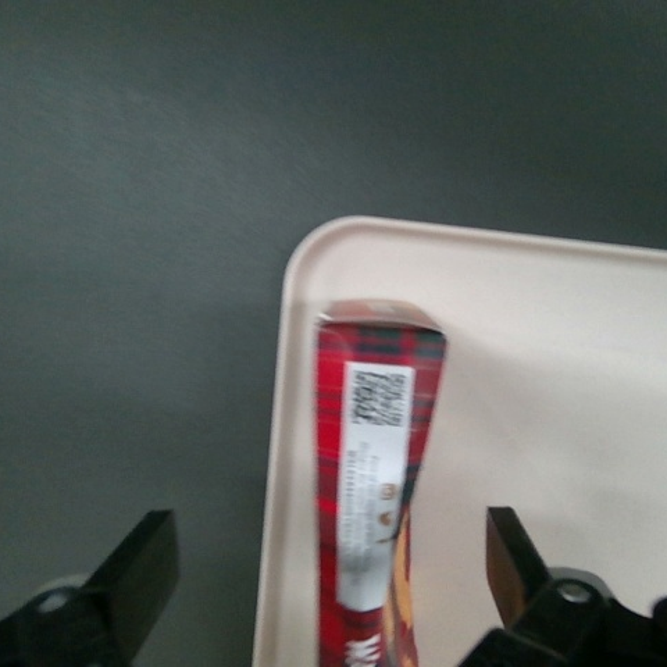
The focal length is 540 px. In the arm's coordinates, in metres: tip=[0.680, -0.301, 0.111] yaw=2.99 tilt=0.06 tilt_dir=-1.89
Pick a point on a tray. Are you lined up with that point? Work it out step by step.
Tray: at (614, 417)
Where the gripper would land: (328, 513)
Error right in the image ≈ 0.135 m
Error up in the image ≈ 0.002 m
Image right, in the arm's axes = (cos(yaw), sin(yaw)) = (cos(2.99), sin(2.99)) = (-0.989, 0.151)
Image up, in the arm's axes = (-sin(yaw), cos(yaw)) = (-0.151, -0.989)
Move = error right × image right + error up × image up = 0.135 × (-0.989, 0.151) + 0.002 × (-0.151, -0.989) = (-0.134, 0.018) m
Goal = tip + move = (0.680, -0.301) + (-0.134, 0.018) = (0.546, -0.283) m
Length of the move = √((-0.134)² + 0.018²) = 0.135 m
Lined up (within 0.02 m)? 0.135 ≥ 0.02, so no
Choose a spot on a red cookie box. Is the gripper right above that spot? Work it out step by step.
Red cookie box: at (371, 459)
Where the gripper would land: (328, 513)
Error right in the image ≈ 0.013 m
Error up in the image ≈ 0.019 m
Image right, in the arm's axes = (cos(yaw), sin(yaw)) = (cos(2.99), sin(2.99)) = (-0.989, 0.151)
Image up, in the arm's axes = (-sin(yaw), cos(yaw)) = (-0.151, -0.989)
Move = error right × image right + error up × image up = 0.013 × (-0.989, 0.151) + 0.019 × (-0.151, -0.989) = (-0.016, -0.017) m
Goal = tip + move = (0.680, -0.301) + (-0.016, -0.017) = (0.664, -0.318) m
Length of the move = √((-0.016)² + (-0.017)²) = 0.023 m
Lined up (within 0.02 m)? 0.023 ≥ 0.02, so no
